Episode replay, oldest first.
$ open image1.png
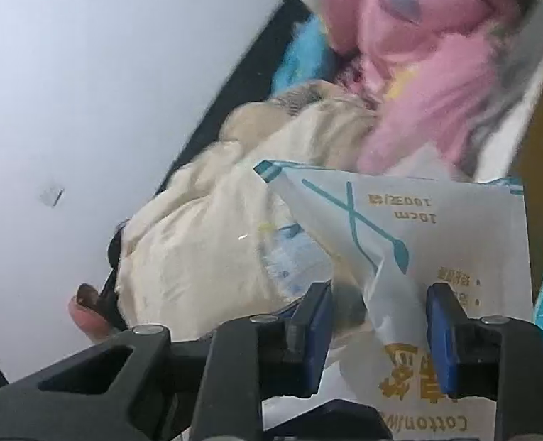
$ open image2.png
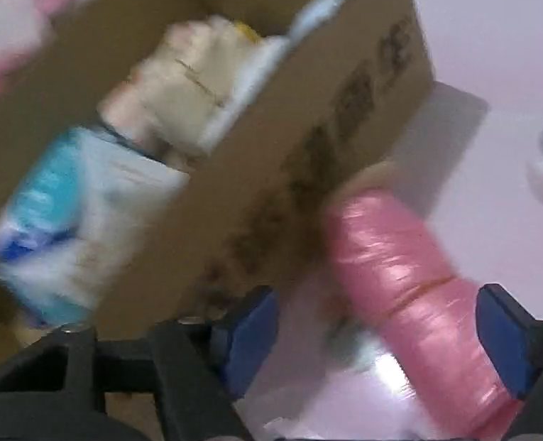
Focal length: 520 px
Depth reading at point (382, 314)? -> 0.22 metres
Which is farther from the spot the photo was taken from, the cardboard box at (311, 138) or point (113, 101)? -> point (113, 101)
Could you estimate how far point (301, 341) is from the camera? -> 0.26 metres
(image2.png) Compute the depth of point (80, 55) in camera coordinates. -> 0.35 metres
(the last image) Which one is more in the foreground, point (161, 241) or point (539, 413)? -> point (539, 413)
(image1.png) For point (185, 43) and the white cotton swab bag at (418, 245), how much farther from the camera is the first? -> 2.17 metres
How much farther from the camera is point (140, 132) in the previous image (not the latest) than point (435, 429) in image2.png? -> 2.06 metres
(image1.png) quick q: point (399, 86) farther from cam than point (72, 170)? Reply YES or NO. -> NO
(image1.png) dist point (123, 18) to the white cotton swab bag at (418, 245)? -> 2.43 metres
